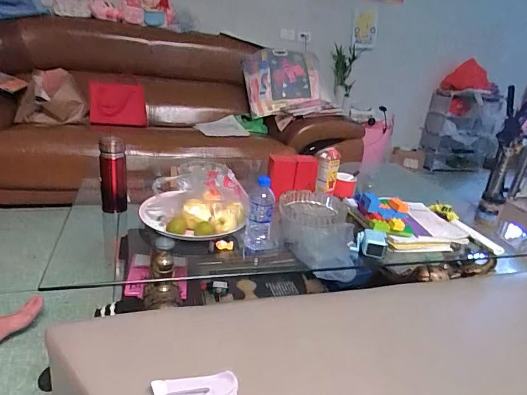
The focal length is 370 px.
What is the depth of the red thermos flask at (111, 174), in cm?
106.3
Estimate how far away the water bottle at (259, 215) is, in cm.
102.0
